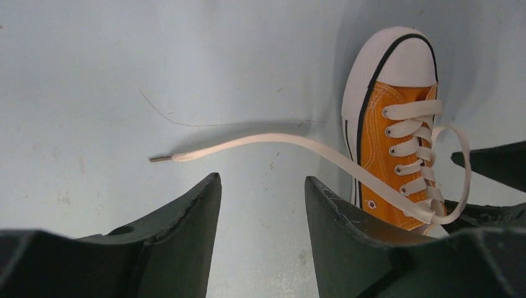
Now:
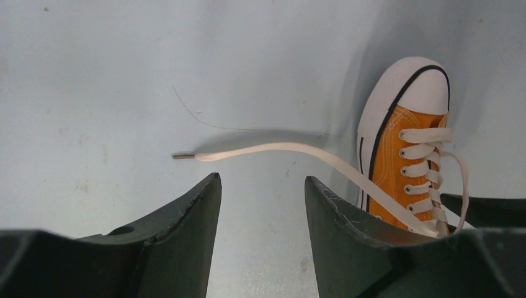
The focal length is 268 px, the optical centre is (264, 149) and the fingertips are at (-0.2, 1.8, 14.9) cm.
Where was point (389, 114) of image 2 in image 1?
[369, 92]
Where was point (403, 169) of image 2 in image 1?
[391, 149]
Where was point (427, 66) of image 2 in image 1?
[405, 35]
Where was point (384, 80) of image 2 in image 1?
[361, 56]
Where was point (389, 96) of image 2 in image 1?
[367, 73]
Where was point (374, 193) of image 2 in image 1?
[365, 178]
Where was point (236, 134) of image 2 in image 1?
[211, 131]
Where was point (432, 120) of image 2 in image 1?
[417, 93]
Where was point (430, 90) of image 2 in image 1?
[411, 61]
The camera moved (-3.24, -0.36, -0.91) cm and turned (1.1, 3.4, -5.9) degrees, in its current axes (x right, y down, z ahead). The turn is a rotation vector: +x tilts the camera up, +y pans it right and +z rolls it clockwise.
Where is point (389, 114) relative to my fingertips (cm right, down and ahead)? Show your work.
In image 1: (369, 92)
Lens distortion: small
Without the rotation = (369, 92) rotated by (-1.1, -3.4, 5.9) degrees = (356, 109)
Shift in x = 356 - 389 = -33 px
Pixels from centre = 356 - 264 = 92 px
Depth = (focal length * move right - pixels from centre * move ahead) / shift = (268 * (-3.24) - 92 * (-0.91)) / (-33) = (-868.32 - (-83.72)) / (-33) = -784.6 / (-33) = 23.8 cm
Right of the camera = (x - centre x) * depth / focal length = (389 - 264) * 23.8 / 268 = 11.1 cm
Down from the camera = (y - centre y) * depth / focal length = (114 - 149) * 23.8 / 268 = -3.1 cm
Offset = (right, down, depth) - fingertips = (11.1, -3.1, 23.8) - (-0.2, 1.8, 14.9) = (11.3, -4.9, 8.9) cm
Between the fingers? no
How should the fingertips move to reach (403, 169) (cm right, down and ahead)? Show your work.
In image 1: (391, 149)
Lens distortion: small
Without the rotation = (391, 149) rotated by (-1.1, -3.4, 5.9) degrees = (371, 166)
Shift in x = 371 - 403 = -32 px
Pixels from centre = 371 - 264 = 107 px
Depth = (focal length * move right - pixels from centre * move ahead) / shift = (268 * (-3.24) - 107 * (-0.91)) / (-32) = (-868.32 - (-97.37)) / (-32) = -770.95 / (-32) = 24.1 cm
Right of the camera = (x - centre x) * depth / focal length = (403 - 264) * 24.1 / 268 = 12.5 cm
Down from the camera = (y - centre y) * depth / focal length = (169 - 149) * 24.1 / 268 = 1.8 cm
Offset = (right, down, depth) - fingertips = (12.5, 1.8, 24.1) - (-0.2, 1.8, 14.9) = (12.7, 0.0, 9.2) cm
Between the fingers? no
